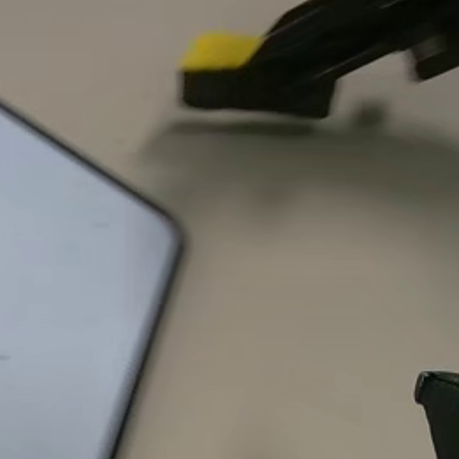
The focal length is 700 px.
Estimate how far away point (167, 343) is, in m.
0.227
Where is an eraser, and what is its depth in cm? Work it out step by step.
Position in the image: (224, 53)
Endpoints: (186, 53), (256, 49)
Apparent span = √((256 - 186)² + (53 - 49)²) = 70 px
Actual span ≈ 3.1 cm
Distance from the camera = focal length × actual span / apparent span = 700 × 3.1 / 70 = 31.0 cm
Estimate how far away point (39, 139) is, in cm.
23.4
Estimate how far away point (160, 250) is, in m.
0.239
